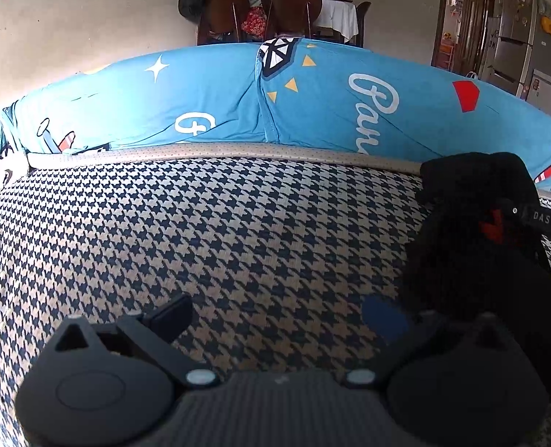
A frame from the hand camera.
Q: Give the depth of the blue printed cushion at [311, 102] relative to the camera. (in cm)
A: 38.0
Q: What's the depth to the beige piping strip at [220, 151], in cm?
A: 40.7
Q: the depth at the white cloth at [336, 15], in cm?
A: 137.5
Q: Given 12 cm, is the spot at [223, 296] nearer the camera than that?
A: nope
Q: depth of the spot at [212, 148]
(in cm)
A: 41.0
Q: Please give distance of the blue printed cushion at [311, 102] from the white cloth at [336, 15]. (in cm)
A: 159.9
